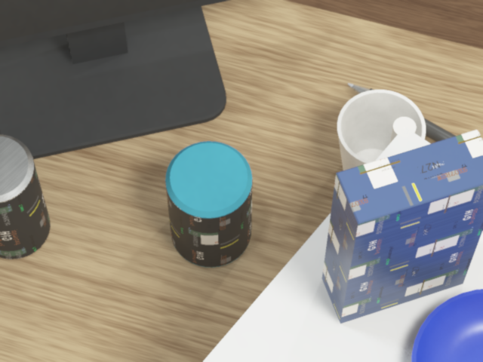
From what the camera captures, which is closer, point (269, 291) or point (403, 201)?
point (403, 201)

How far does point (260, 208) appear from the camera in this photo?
125.5cm

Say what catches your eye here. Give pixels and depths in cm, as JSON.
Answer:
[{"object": "box", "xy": [404, 226], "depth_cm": 84.9}]

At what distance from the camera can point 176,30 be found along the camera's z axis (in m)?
1.33

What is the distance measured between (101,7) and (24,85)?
0.13 meters

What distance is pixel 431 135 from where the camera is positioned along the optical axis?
4.200ft

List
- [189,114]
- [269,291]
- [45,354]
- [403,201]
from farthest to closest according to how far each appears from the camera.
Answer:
[189,114]
[45,354]
[269,291]
[403,201]

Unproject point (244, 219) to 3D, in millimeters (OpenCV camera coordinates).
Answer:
(2, 33, 1170)

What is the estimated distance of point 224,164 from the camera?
1152 mm

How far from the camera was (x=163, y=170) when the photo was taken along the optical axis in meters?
1.27

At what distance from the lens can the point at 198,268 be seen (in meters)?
1.23

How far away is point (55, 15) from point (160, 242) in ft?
0.75

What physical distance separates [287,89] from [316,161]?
0.08 meters

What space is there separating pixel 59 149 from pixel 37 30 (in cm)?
11.6

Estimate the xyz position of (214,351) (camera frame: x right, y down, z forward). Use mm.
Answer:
(-19, 121, 957)

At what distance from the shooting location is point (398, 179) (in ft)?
2.74

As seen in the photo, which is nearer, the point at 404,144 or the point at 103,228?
the point at 404,144

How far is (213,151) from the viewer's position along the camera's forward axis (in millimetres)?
1157
